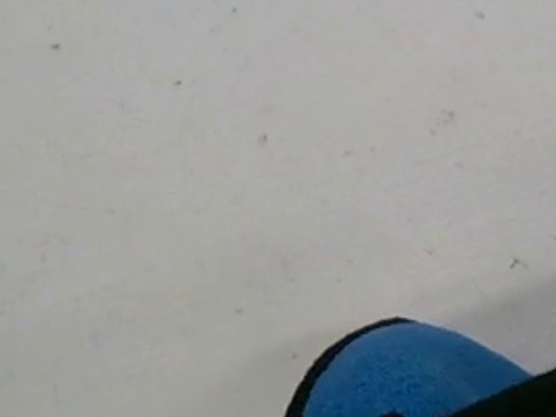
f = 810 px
### ok so point (40,263) and point (546,283), which one is further away from the camera in this shot
Use a full sentence.
Of the two, point (40,263) and point (546,283), the farther is point (40,263).

### In the actual world, point (9,236) is how far from point (40,263) (inches)? Use a full sentence.
Measured point to point, point (9,236) and point (40,263) are 0.7 in apart.

### What distance separates point (544,31) from the camera (inches)? Use a full sentence.
Relative to the camera, point (544,31) sits at a depth of 13.0 in.

### Let me know the depth of point (488,114). I need it in inches. Use a full sentence.
The camera sees point (488,114) at a depth of 12.6 in.

### Using depth, how far is point (224,58) from point (544,31) (inches)? Use a full sentence.
Taking depth into account, point (224,58) and point (544,31) are 5.2 in apart.

### From where this photo was taken, how far away is point (273,221) (inches)? Use a full sentence.
The depth of point (273,221) is 12.6 in.

### Need depth of point (224,58) from the camera. I need it in inches. Use a full sentence.
Point (224,58) is at a depth of 13.9 in.

